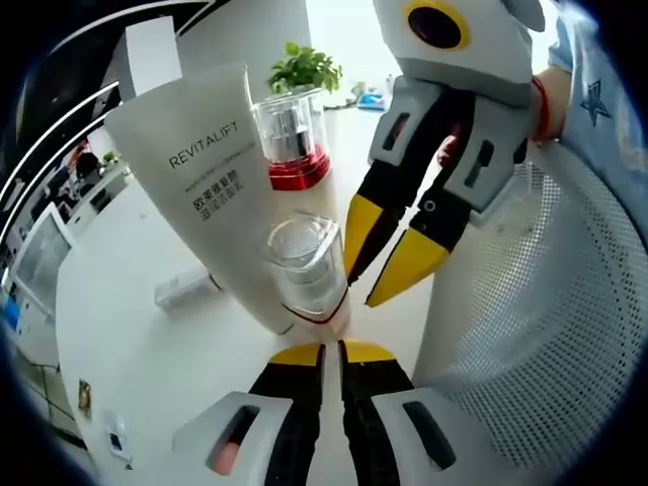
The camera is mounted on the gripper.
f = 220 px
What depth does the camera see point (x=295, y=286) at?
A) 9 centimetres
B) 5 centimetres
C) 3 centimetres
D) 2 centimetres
A)
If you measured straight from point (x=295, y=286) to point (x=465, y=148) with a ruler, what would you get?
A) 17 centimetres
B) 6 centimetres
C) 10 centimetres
C)
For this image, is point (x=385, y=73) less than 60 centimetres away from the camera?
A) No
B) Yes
A)
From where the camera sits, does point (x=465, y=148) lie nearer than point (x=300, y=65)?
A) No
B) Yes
B)
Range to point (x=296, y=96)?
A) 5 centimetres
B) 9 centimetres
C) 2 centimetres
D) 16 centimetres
B)
